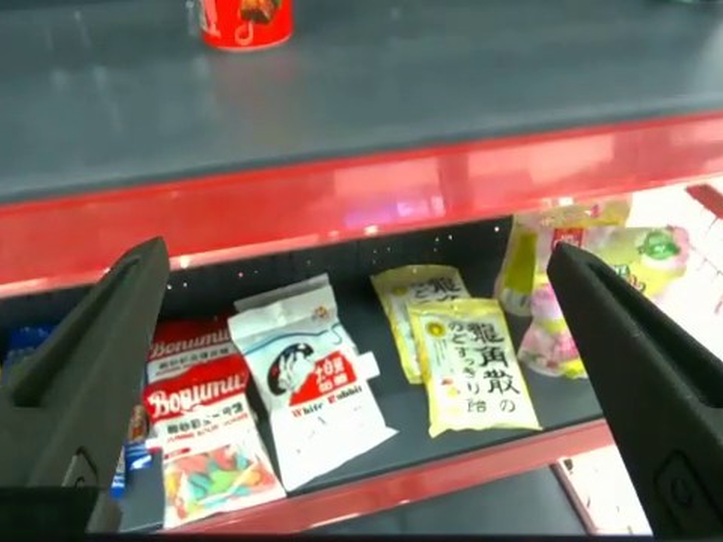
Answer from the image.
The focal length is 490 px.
[request] What is the depth value of the spot at pixel (395, 85) in centimetres?
[reply] 30.0cm or so.
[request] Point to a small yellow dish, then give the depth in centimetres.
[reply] I can't spot any small yellow dish.
[request] How far is the white bag located at (306, 375) located from the spot at pixel (690, 404) in centimetres?
[reply] Looks like 52.5cm.
